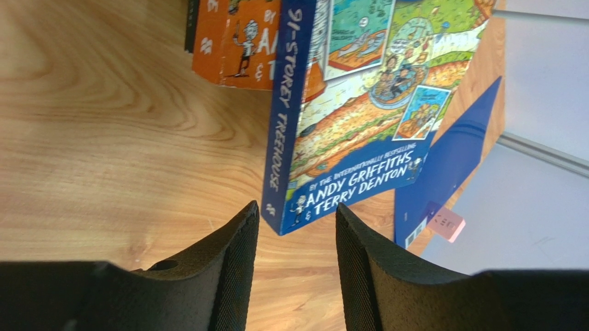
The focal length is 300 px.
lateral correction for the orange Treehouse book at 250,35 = left
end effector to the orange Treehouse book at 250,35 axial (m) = 0.035
